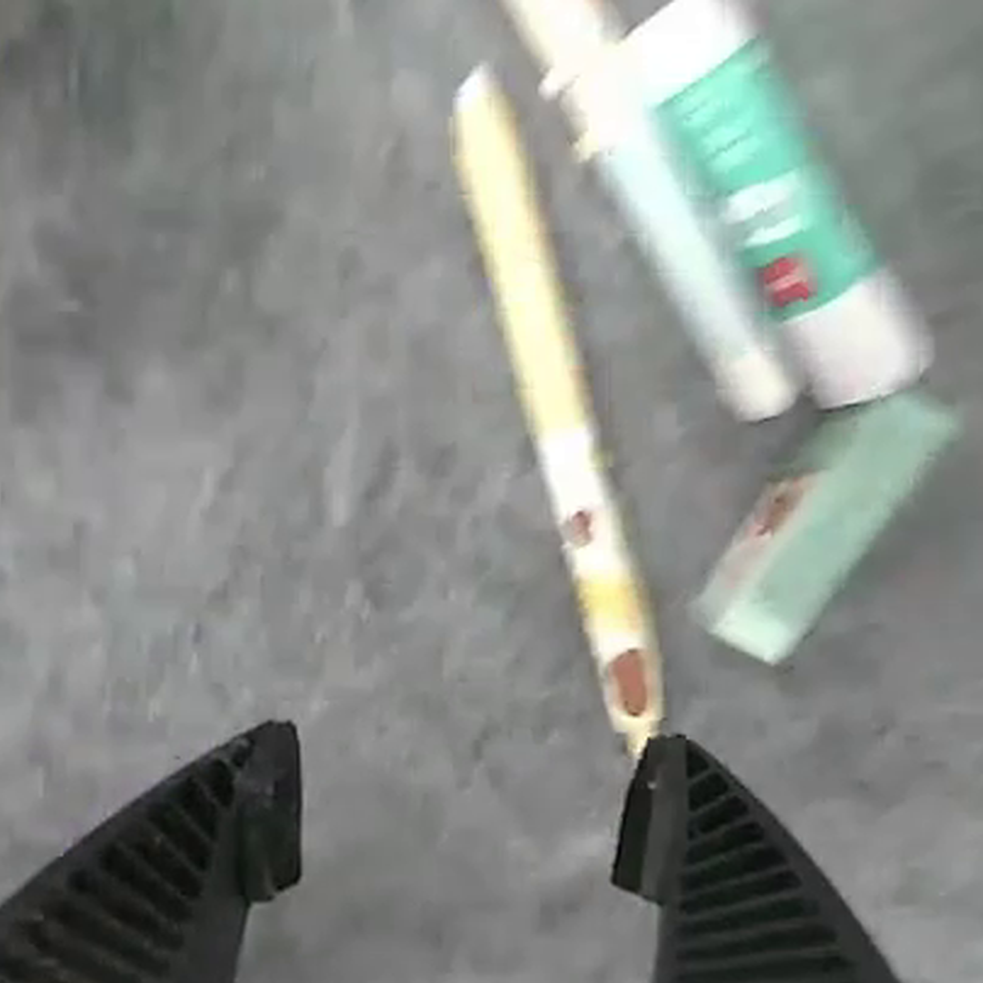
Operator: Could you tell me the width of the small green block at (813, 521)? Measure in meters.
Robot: In reality, the small green block at (813, 521) is 0.023 meters wide.
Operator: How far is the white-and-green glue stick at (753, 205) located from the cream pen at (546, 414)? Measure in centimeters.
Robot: Going straight from the white-and-green glue stick at (753, 205) to the cream pen at (546, 414) covers 5.5 centimeters.
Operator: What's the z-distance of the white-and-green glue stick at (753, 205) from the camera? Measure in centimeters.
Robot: Seen from the camera, the white-and-green glue stick at (753, 205) lies at a depth of 20.7 centimeters.
